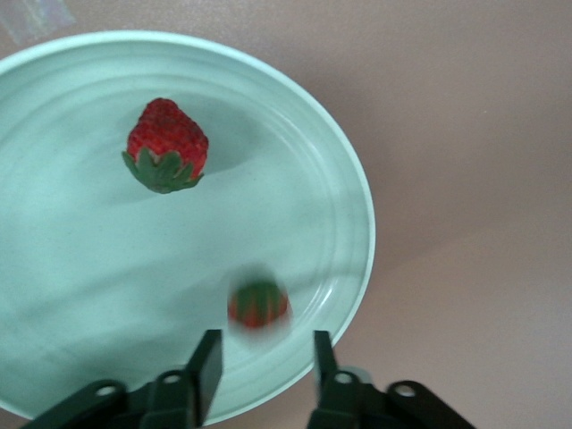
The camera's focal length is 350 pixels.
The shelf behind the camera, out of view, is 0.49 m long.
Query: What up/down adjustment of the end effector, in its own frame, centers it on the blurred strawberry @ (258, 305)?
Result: 0.6 inches up.
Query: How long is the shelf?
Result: The shelf is 0.49 m long.
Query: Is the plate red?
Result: No, the plate is a pale green-blue.
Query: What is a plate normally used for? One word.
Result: Eating
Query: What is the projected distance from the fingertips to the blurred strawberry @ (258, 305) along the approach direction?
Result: Roughly 0.8 inches ahead of the tips.
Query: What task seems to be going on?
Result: Moving strawberries on a plate
